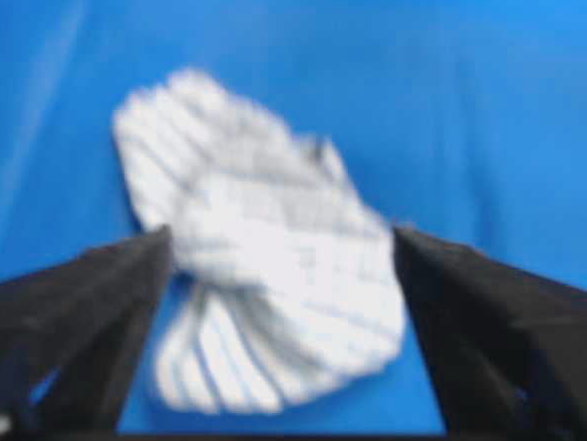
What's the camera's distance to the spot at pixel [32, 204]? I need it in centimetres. 36.8 cm
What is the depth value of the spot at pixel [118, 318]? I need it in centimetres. 14.0 cm
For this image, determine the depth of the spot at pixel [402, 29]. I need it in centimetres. 47.1 cm
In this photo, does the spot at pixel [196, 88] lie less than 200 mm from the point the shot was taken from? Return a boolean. False
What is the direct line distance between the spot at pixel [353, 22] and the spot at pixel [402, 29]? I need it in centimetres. 3.6 cm
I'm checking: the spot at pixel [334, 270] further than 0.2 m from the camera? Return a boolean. True
